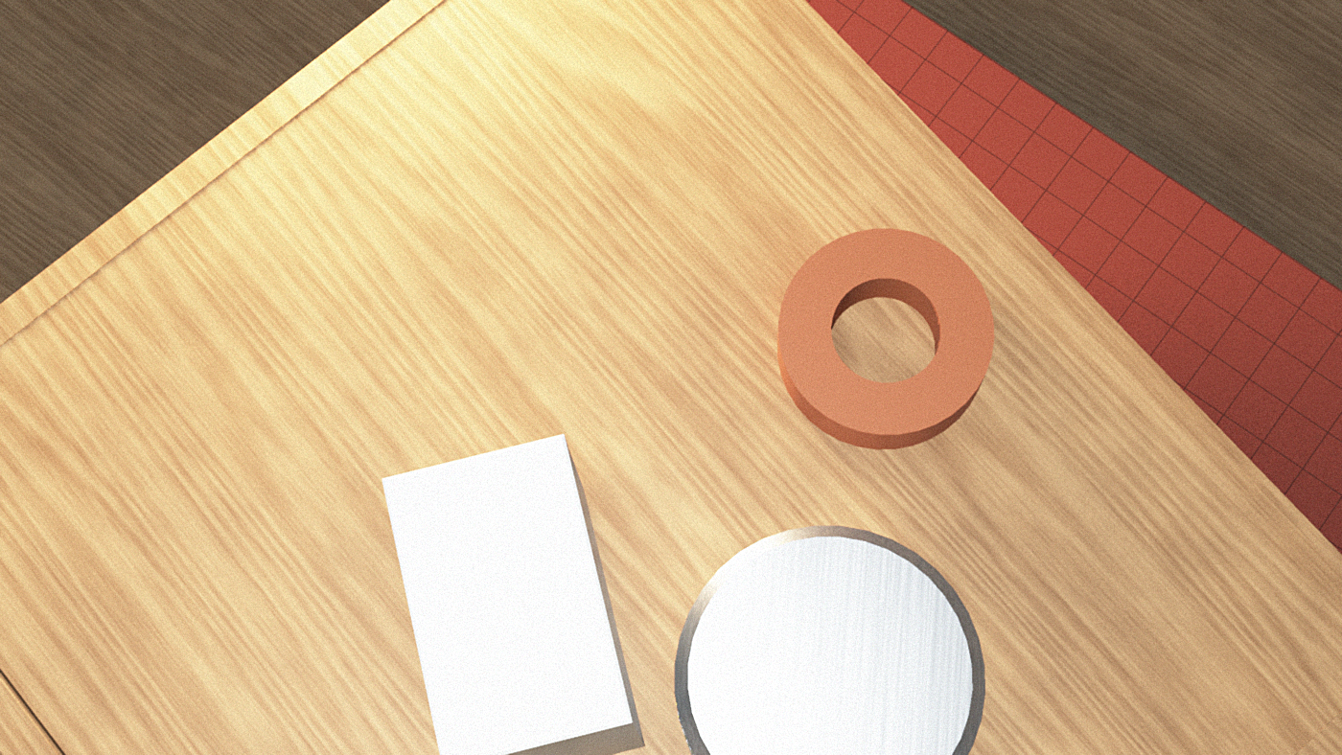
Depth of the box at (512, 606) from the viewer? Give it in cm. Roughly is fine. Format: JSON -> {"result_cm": 52}
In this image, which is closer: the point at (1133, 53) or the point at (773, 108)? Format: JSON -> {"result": "point at (773, 108)"}
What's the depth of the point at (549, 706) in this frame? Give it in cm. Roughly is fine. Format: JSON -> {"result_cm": 51}
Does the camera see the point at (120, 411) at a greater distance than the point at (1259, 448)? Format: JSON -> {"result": false}
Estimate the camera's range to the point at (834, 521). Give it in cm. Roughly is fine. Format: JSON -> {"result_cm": 59}
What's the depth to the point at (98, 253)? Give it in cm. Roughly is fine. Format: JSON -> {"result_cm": 62}
